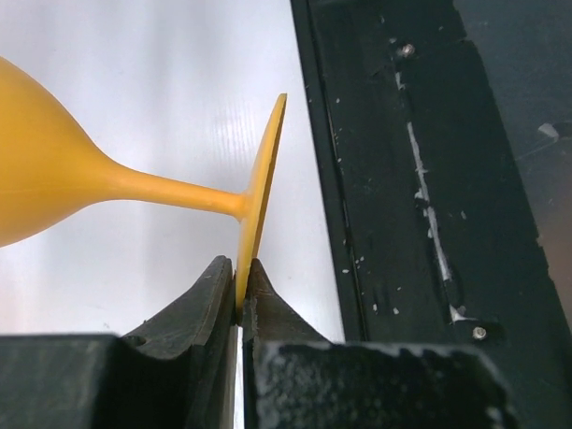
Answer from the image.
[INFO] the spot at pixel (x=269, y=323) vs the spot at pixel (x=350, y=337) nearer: The spot at pixel (x=269, y=323).
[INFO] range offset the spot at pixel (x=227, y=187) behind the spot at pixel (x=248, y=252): 0.23 m.
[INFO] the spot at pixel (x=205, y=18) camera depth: 0.42 m.
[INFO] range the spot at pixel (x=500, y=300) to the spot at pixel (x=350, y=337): 0.11 m.
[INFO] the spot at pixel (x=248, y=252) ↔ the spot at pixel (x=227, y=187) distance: 0.24 m.
